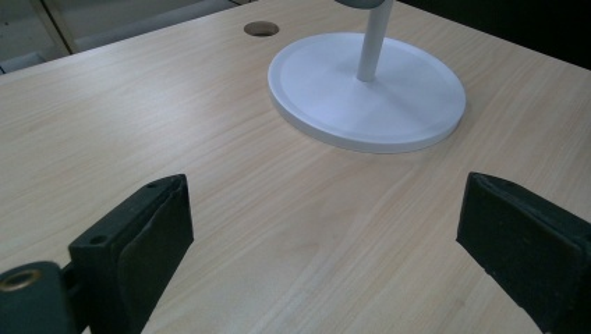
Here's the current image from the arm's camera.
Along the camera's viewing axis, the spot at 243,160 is 25 centimetres out.
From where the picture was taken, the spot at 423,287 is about 19 centimetres away.
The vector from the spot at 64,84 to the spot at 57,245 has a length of 20 centimetres.
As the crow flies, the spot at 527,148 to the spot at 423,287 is 18 centimetres.
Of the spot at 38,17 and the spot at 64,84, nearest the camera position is the spot at 64,84.
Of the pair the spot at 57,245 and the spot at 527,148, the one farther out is the spot at 527,148.
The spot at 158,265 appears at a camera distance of 7 centimetres.
